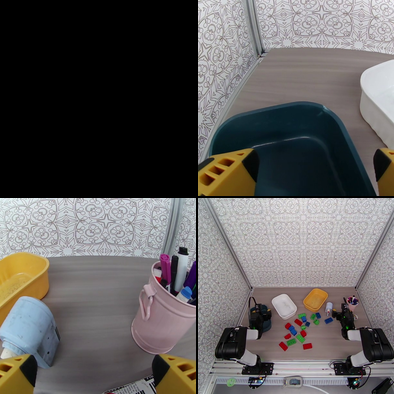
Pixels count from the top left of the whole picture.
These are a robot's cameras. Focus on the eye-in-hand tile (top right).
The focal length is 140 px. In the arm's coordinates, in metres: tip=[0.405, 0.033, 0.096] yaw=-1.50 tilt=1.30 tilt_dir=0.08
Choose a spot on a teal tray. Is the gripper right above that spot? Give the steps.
Teal tray: at (291, 135)
Where the gripper would land: (315, 181)
Offset right in the picture: about -0.034 m
Offset up in the picture: about 0.072 m
Picture right, in the arm's axes = (cos(yaw), sin(yaw)) = (cos(-1.50), sin(-1.50)) = (0.071, -0.997)
Picture up, in the arm's axes = (-sin(yaw), cos(yaw)) = (0.997, 0.071)
Move = offset right * picture right + offset up * picture up = -0.034 * (0.071, -0.997) + 0.072 * (0.997, 0.071) = (0.069, 0.039) m
Target = tip + move = (0.405, 0.033) + (0.069, 0.039) = (0.474, 0.072) m
Length of the move = sqrt(0.069^2 + 0.039^2) = 0.079 m
Lined up (within 0.02 m)? 0.079 >= 0.02, so no
